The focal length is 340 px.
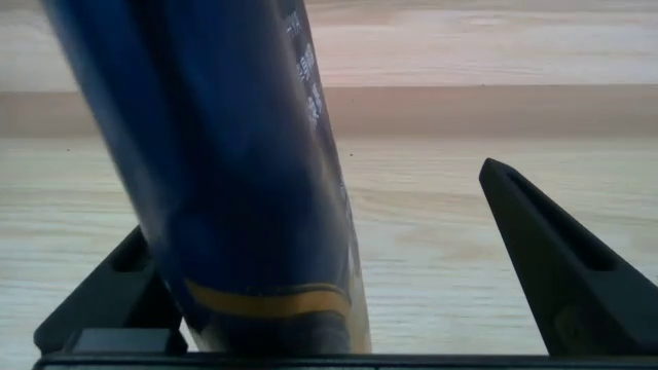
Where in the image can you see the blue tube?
(242, 176)

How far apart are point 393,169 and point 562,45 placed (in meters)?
0.261

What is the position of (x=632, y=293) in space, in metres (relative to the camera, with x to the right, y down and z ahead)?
(0.062, 0.022, 0.068)

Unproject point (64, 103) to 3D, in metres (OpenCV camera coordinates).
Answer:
(-0.329, -0.103, 0.417)

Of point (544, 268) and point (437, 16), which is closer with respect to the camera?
point (544, 268)

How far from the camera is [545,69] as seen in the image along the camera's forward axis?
0.374 metres

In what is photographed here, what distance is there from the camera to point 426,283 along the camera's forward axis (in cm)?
18.3

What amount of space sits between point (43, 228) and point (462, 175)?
0.304 m

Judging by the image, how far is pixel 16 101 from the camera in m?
0.432

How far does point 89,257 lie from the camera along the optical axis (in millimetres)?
209

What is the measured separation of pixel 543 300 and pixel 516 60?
1.204ft

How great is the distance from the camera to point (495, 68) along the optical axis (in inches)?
14.91

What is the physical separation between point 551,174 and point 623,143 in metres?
0.089

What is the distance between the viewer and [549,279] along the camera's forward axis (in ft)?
0.269

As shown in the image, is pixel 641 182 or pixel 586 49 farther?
pixel 586 49

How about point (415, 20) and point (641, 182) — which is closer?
point (641, 182)

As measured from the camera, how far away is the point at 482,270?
18.8 centimetres

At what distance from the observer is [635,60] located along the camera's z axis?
1.188 ft
